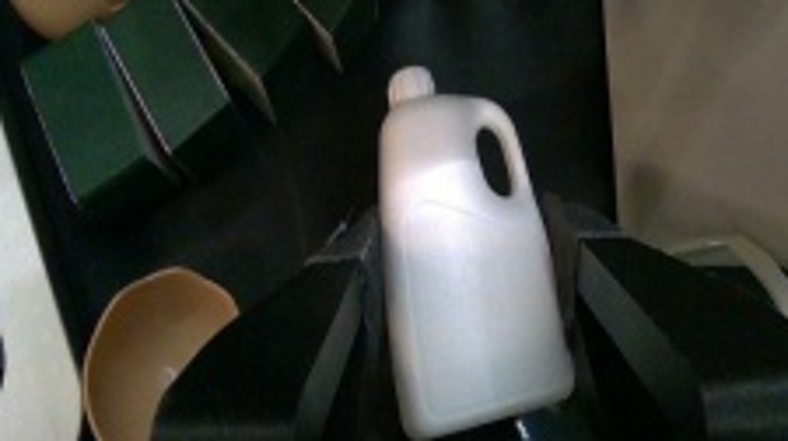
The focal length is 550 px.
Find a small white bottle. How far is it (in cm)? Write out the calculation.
Location: (478, 334)
Edges: (386, 259), (541, 228)
Apparent span = sqrt((541 - 386)**2 + (259 - 228)**2) = 158 px
Real span ~ 3.6 cm
Depth = focal length * real span / apparent span = 550 * 3.6 / 158 = 12.5 cm
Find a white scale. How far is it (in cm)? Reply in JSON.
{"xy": [36, 411], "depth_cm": 13.9}
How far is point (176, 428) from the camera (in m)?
0.07
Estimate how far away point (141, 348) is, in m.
0.16
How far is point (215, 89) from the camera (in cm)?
16.0
